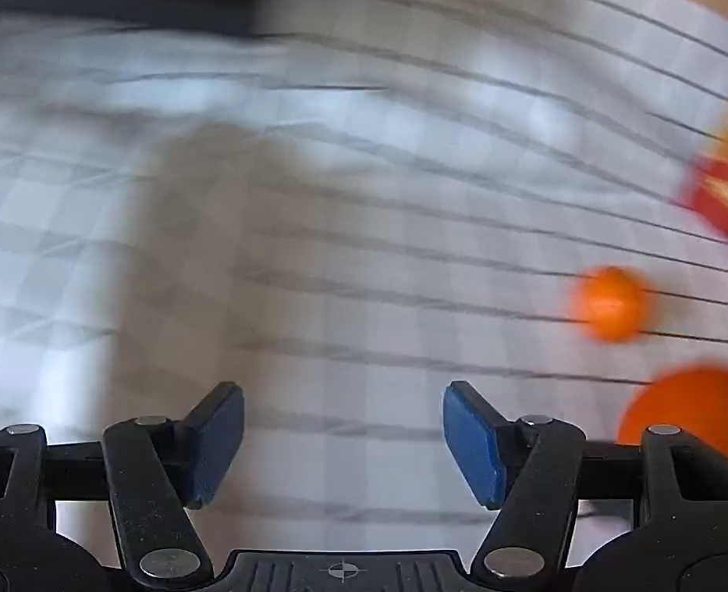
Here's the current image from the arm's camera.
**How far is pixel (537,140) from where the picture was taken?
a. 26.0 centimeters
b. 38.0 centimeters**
b

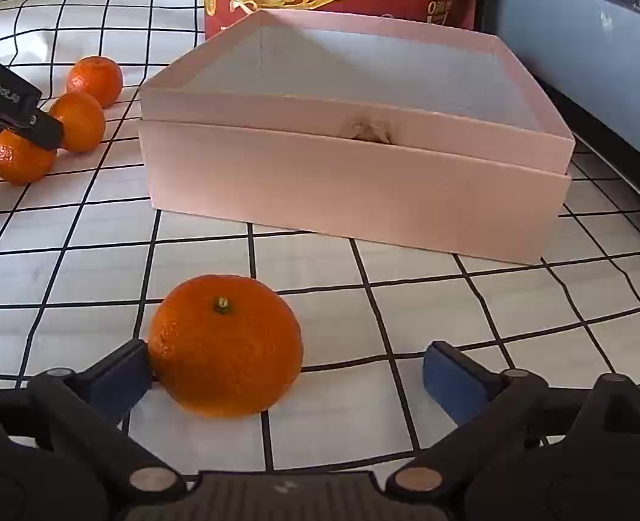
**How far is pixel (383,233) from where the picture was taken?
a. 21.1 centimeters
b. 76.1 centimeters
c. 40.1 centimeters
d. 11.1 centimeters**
a

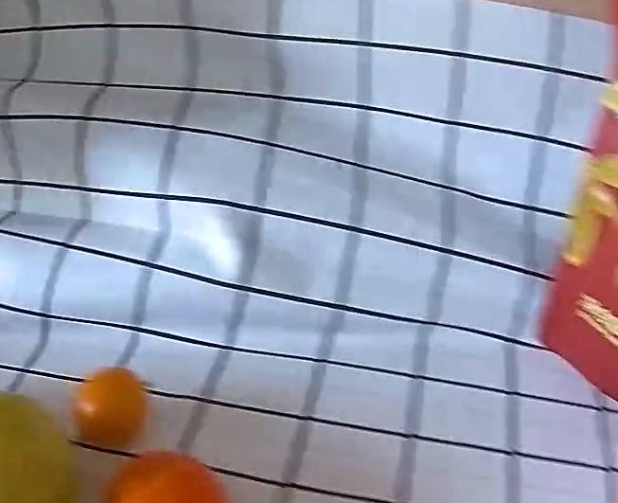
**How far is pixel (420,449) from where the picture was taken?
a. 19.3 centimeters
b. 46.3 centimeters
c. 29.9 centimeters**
c

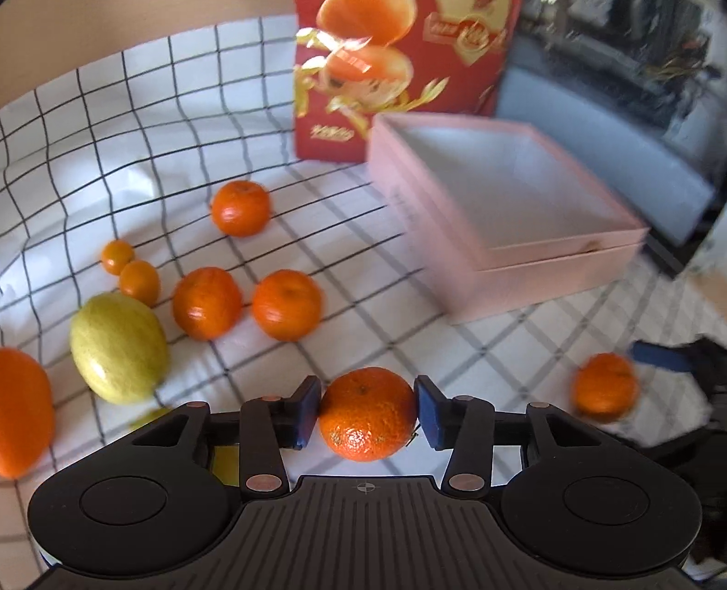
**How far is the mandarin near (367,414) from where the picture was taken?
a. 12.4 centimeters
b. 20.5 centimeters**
a

